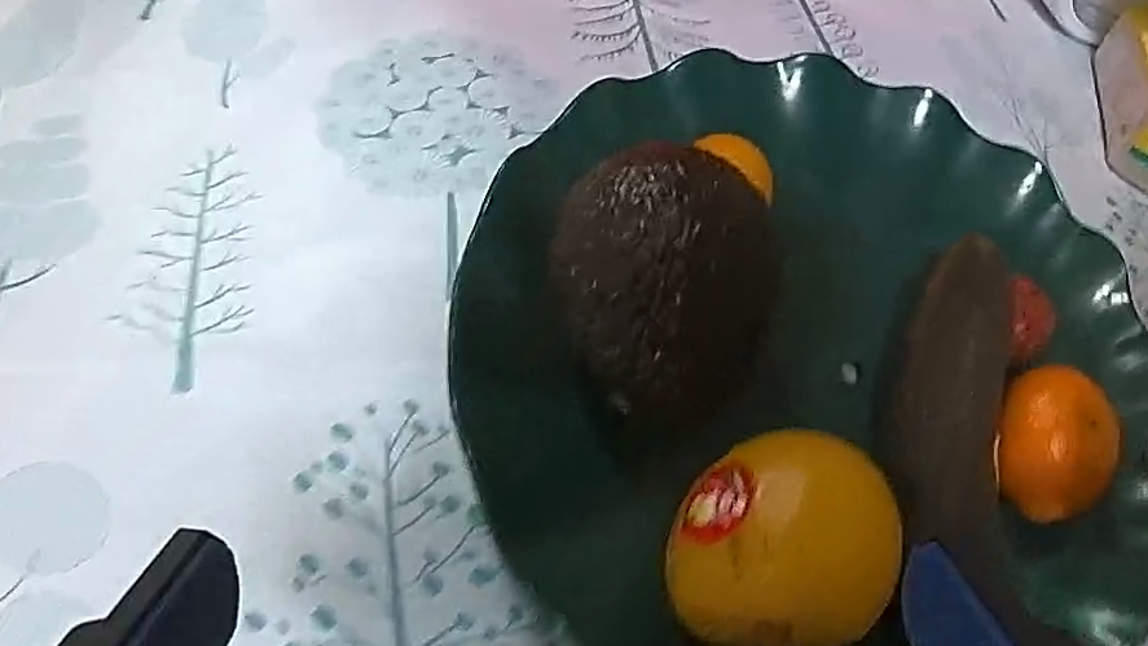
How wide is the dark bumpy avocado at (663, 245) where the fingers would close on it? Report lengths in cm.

~5.8 cm

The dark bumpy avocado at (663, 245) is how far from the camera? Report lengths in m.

~0.185 m

